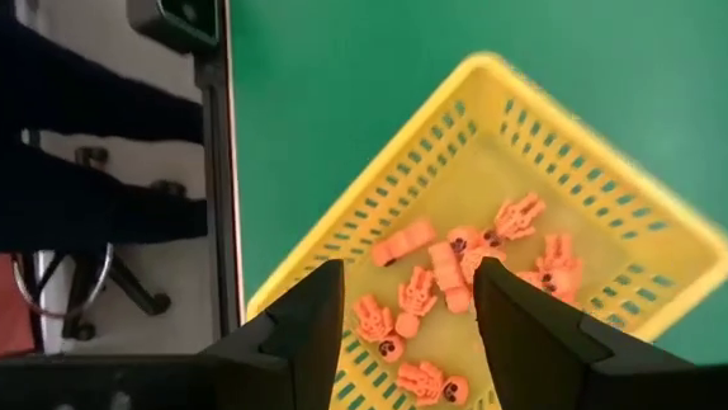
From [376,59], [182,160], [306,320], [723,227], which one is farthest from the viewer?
[182,160]

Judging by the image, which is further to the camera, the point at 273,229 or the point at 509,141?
the point at 273,229

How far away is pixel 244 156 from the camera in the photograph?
0.26 meters

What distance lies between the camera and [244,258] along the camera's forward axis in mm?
256

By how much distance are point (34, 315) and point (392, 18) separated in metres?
1.51

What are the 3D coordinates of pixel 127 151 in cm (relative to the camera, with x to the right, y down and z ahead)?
(-74.2, -16.7, 130.5)

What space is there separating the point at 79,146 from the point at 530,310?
1.57 metres

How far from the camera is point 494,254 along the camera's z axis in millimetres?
188

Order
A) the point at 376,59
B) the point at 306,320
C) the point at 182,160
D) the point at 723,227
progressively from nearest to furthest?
1. the point at 306,320
2. the point at 723,227
3. the point at 376,59
4. the point at 182,160

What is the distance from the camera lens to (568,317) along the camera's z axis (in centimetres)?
7.1

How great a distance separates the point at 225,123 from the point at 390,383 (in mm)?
182

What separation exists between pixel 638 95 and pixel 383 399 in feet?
0.61

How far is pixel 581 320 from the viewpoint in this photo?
0.07 meters

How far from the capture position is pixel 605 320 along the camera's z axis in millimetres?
154

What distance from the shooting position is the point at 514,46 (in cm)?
20.9

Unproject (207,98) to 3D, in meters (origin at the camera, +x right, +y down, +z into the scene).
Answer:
(-0.101, -0.069, 0.268)

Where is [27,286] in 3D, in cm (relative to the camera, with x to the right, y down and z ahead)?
(-99.4, 24.0, 122.6)

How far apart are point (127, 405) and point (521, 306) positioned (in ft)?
0.21

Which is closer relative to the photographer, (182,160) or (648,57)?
(648,57)

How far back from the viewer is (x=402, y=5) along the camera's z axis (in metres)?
0.23

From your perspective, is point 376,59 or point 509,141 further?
point 376,59

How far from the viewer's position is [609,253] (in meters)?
0.18

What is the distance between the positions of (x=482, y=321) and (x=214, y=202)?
0.662ft
